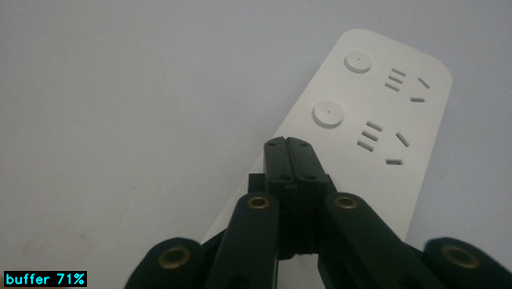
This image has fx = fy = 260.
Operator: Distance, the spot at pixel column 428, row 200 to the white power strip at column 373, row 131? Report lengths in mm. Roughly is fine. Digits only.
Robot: 57
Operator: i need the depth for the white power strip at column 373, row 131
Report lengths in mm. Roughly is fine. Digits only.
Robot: 126
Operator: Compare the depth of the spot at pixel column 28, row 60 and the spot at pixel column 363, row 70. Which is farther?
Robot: spot at pixel column 28, row 60
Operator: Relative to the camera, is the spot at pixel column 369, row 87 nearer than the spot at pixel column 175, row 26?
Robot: Yes
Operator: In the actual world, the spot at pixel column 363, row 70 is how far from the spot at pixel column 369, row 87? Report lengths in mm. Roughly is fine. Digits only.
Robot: 11
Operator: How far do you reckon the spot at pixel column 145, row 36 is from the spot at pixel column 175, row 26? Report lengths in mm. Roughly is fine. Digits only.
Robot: 24
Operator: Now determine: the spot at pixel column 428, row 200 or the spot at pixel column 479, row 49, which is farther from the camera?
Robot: spot at pixel column 479, row 49
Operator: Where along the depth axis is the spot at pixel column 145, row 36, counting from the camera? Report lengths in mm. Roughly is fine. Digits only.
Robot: 189
